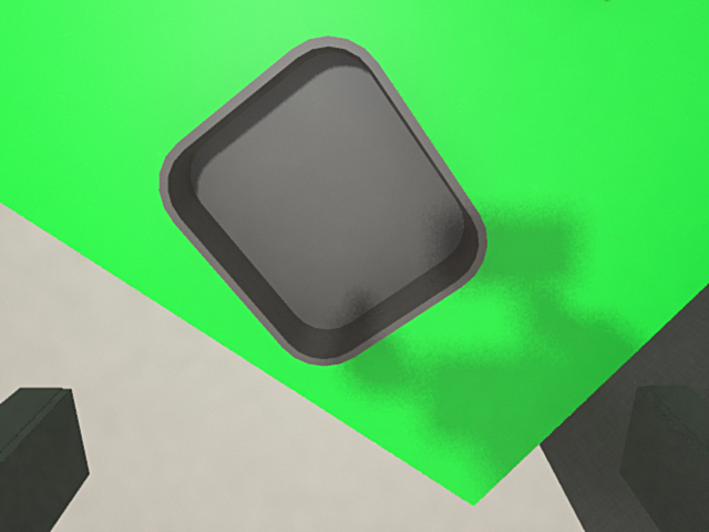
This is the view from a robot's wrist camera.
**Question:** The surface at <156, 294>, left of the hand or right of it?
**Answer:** left

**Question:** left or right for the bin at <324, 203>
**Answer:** left

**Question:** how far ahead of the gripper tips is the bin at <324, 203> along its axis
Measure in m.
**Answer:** about 0.305 m

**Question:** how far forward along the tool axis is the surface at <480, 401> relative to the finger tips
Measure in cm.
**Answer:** about 30.7 cm

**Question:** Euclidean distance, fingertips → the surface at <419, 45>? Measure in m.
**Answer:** about 0.323 m

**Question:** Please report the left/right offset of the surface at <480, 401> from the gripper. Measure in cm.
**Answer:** right by 11.1 cm

